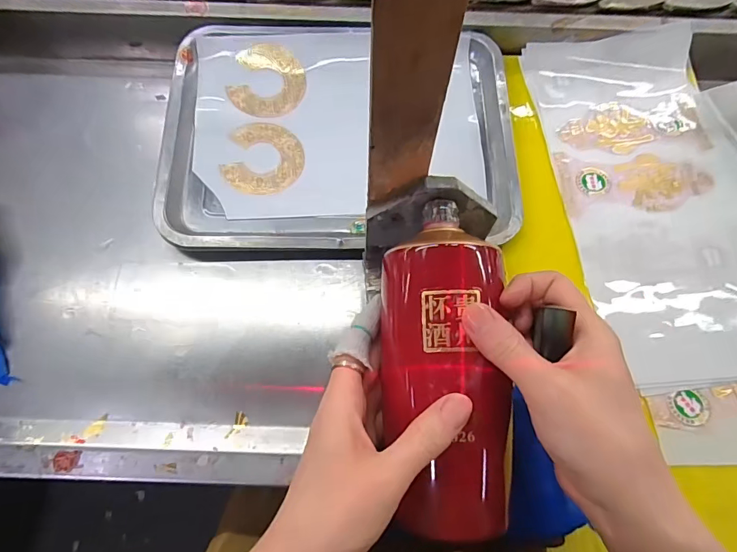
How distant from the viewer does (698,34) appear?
1.517 ft

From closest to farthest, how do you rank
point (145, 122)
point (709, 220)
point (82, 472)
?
point (82, 472) → point (709, 220) → point (145, 122)

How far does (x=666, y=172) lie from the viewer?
434mm

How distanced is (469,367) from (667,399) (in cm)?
23.0

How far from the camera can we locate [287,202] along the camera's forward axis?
424mm

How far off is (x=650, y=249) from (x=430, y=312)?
282mm

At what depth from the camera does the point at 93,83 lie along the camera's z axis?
505 millimetres

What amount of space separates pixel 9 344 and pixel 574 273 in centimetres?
51.3

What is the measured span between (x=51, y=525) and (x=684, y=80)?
134.4 centimetres

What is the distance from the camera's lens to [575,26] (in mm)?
466

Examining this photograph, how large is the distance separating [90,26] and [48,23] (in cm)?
4.3

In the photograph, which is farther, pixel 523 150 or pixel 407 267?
pixel 523 150

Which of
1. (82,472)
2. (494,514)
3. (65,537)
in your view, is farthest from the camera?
(65,537)

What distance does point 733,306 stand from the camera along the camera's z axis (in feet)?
1.281

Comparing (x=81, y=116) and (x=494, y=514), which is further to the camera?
(x=81, y=116)

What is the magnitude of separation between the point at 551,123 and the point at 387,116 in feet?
1.004

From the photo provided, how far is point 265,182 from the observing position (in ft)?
1.404

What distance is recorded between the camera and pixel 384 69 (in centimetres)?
20.4

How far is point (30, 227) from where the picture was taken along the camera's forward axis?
410 mm

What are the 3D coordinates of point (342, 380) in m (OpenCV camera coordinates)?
(-0.015, 0.062, 0.251)

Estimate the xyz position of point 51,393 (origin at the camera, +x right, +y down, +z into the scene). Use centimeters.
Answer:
(-26.9, 10.0, 35.9)

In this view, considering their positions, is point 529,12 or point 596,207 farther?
point 529,12

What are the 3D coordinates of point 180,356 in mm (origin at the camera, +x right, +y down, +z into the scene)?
(-163, 70, 366)
